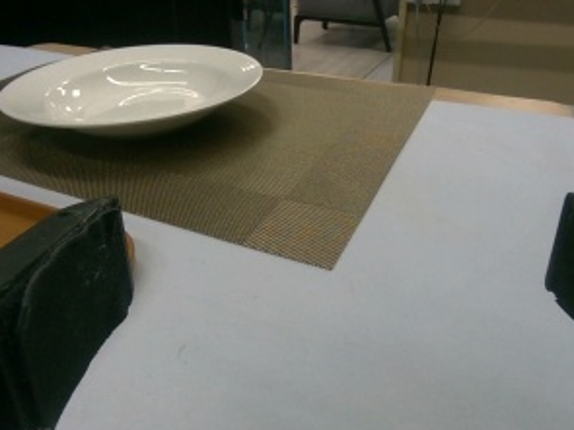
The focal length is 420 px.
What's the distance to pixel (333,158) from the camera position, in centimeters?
31.1
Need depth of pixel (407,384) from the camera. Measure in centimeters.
15.7
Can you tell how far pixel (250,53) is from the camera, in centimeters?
175.5
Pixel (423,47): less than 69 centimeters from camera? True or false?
false
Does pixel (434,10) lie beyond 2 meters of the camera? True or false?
false
